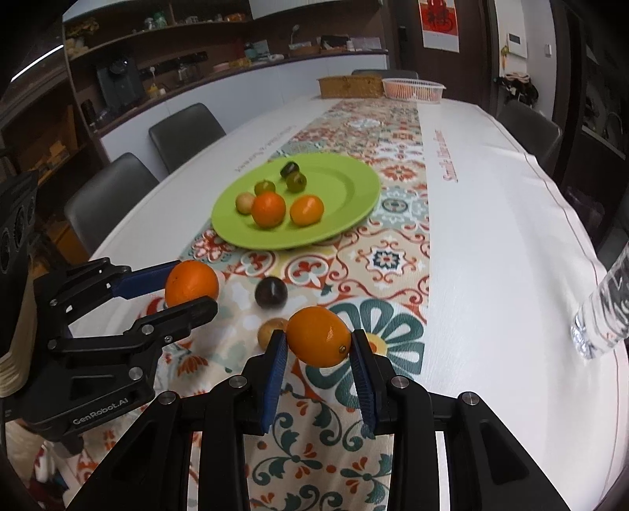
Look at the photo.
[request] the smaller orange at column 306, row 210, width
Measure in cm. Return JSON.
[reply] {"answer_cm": 3.7}
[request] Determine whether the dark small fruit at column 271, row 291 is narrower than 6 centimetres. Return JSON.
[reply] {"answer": true}
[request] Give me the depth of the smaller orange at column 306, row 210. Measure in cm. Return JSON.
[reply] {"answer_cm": 25.0}
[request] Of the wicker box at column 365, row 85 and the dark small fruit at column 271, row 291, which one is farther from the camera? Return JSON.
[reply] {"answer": "wicker box"}
